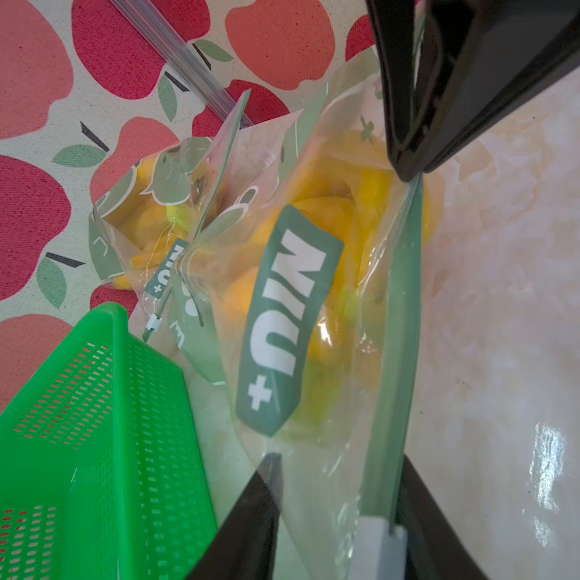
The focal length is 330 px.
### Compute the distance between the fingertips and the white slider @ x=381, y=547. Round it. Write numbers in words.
Four centimetres

